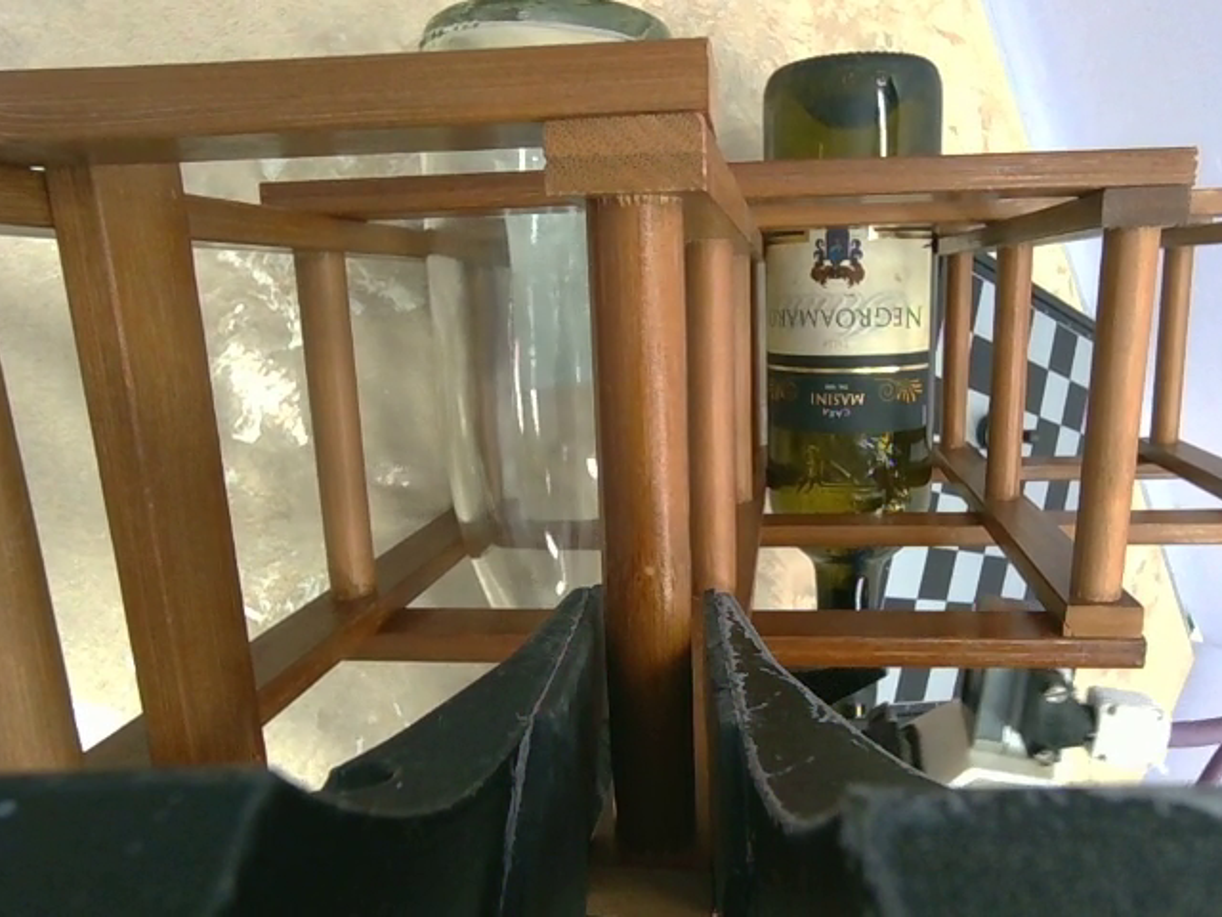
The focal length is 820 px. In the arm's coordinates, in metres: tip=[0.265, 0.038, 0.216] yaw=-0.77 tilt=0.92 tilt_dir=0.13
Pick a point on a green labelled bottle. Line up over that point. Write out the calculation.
Green labelled bottle: pixel (848, 104)
Where the gripper would land: (313, 455)
Error right in the picture ≈ 0.172 m
Error up in the picture ≈ 0.135 m
Picture right, in the arm's axes = (cos(yaw), sin(yaw)) = (cos(-0.77), sin(-0.77)) = (0.718, -0.696)
Picture up, in the arm's axes = (-sin(yaw), cos(yaw)) = (0.696, 0.718)
Move = error right * picture right + error up * picture up = 0.172 * (0.718, -0.696) + 0.135 * (0.696, 0.718) = (0.217, -0.023) m
New position = tip + move = (0.265, 0.038) + (0.217, -0.023) = (0.482, 0.015) m
Distance to move = sqrt(0.217^2 + (-0.023)^2) = 0.218 m
Lined up to begin with (within 0.02 m)? 0.218 >= 0.02, so no
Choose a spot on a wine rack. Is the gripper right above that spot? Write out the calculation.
Wine rack: pixel (33, 151)
Where the gripper would land: (313, 455)
Error right in the picture ≈ -0.081 m
Error up in the picture ≈ 0.071 m
Picture right, in the arm's axes = (cos(yaw), sin(yaw)) = (cos(-0.77), sin(-0.77)) = (0.718, -0.696)
Picture up, in the arm's axes = (-sin(yaw), cos(yaw)) = (0.696, 0.718)
Move = error right * picture right + error up * picture up = -0.081 * (0.718, -0.696) + 0.071 * (0.696, 0.718) = (-0.009, 0.107) m
New position = tip + move = (0.265, 0.038) + (-0.009, 0.107) = (0.256, 0.145) m
Distance to move = sqrt((-0.009)^2 + 0.107^2) = 0.107 m
Lined up (within 0.02 m)? 0.107 >= 0.02, so no
